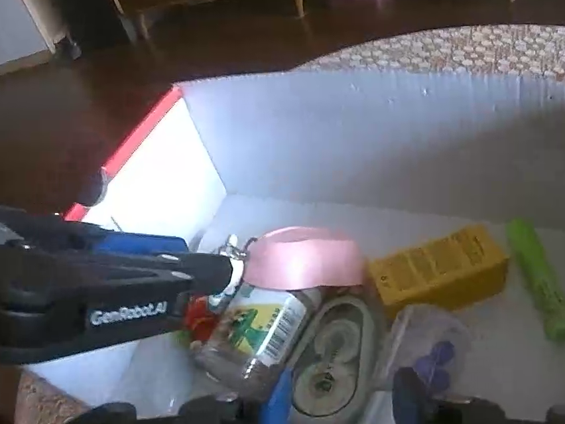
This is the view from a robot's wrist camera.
Q1. What does the yellow box near <451, 272> measure across, in inches?
A1. Roughly 1.6 inches.

Q2. Can u tell how long the yellow box near <451, 272> is
Answer in inches.
A2. Roughly 2.8 inches.

Q3. Please report the distance between the lens and the yellow box near <451, 272>. Answer in inches.
A3. Roughly 10.0 inches.

